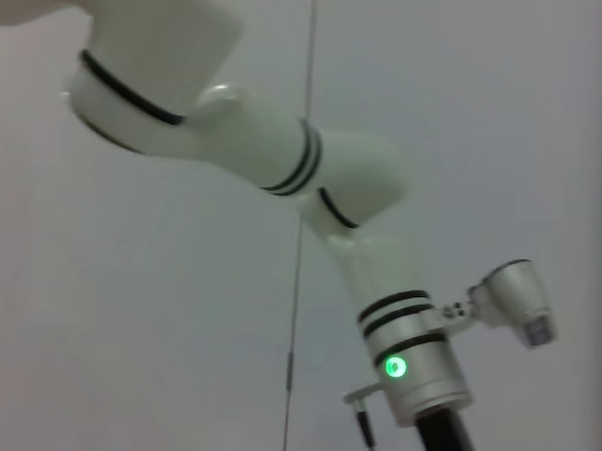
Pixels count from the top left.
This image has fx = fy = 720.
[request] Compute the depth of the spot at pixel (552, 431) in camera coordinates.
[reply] 86.3 cm
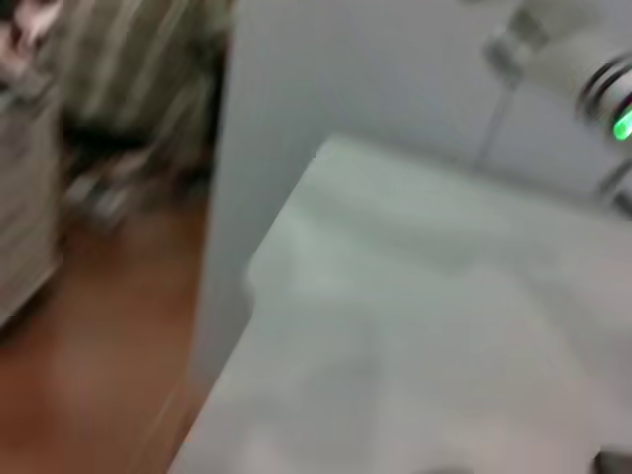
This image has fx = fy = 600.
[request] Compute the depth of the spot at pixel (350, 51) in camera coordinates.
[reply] 82.1 cm
